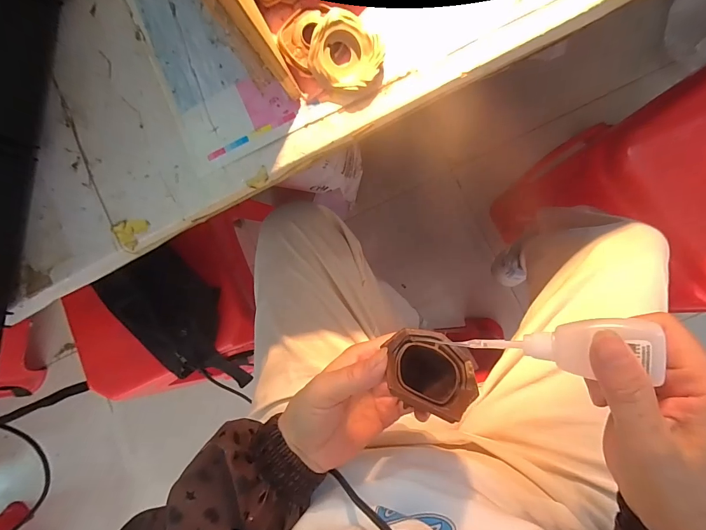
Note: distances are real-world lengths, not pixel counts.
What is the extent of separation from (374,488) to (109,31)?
42.0 centimetres

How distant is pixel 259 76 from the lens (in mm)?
236

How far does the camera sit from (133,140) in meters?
0.286

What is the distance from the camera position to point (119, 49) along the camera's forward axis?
29.2 cm

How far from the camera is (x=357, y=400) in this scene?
27.9 centimetres

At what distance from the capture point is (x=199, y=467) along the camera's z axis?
10.03 inches

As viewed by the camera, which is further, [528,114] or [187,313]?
[528,114]

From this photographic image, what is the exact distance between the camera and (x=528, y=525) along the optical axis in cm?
22.2

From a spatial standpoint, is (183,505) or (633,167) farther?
(633,167)

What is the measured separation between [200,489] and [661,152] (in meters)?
0.650

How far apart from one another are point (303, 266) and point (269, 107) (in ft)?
0.606

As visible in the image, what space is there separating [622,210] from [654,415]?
49.5 centimetres

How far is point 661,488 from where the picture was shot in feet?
0.554

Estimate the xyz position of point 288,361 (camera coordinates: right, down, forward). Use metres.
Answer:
(-0.068, 0.102, 0.378)

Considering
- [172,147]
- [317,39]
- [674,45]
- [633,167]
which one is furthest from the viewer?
[674,45]

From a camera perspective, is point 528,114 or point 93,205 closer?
point 93,205

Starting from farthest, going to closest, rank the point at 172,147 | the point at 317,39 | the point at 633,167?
the point at 633,167, the point at 172,147, the point at 317,39

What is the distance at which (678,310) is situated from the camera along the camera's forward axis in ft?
1.781

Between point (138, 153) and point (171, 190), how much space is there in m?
0.044

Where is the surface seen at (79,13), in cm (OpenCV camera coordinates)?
(-22.4, -20.6, 29.9)

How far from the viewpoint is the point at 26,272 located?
29.2 cm

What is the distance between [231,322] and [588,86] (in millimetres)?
1027

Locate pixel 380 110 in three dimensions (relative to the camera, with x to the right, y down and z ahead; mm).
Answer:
(20, -112, 257)
